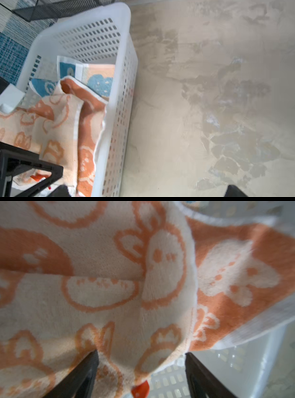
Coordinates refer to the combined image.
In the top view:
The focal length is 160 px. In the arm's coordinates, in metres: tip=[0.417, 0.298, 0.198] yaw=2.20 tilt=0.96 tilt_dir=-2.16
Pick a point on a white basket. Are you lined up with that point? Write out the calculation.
White basket: pixel (121, 67)
Spot straight below the gripper: (196, 186)
Error right in the picture ~ -0.069 m
Error up in the picture ~ 0.147 m
Picture right, in the arm's axes = (cos(yaw), sin(yaw)) = (cos(2.20), sin(2.20)) = (-0.589, 0.808)
Picture up, in the arm's axes = (-sin(yaw), cos(yaw)) = (-0.808, -0.589)
Move = error right * picture right + error up * picture up = -0.069 * (-0.589, 0.808) + 0.147 * (-0.808, -0.589) = (-0.078, -0.142) m
Goal = tip + move = (0.417, 0.298) + (-0.078, -0.142) = (0.339, 0.156) m
Distance to move = sqrt((-0.078)**2 + (-0.142)**2) = 0.162 m
Lined up (within 0.02 m)? 0.162 >= 0.02, so no
